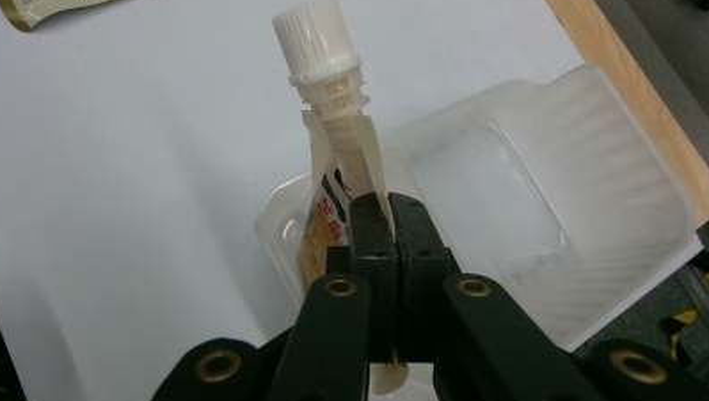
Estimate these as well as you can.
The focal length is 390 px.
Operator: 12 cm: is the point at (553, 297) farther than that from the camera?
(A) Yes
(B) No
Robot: (A) Yes
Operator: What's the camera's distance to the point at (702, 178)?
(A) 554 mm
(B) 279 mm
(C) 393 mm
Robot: (C) 393 mm
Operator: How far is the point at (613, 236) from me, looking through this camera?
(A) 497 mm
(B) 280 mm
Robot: (B) 280 mm
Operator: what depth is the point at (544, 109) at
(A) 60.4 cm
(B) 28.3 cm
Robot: (B) 28.3 cm
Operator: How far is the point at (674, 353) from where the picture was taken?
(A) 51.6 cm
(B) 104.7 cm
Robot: (B) 104.7 cm
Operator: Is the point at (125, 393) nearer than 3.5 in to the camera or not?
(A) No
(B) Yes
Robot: (A) No
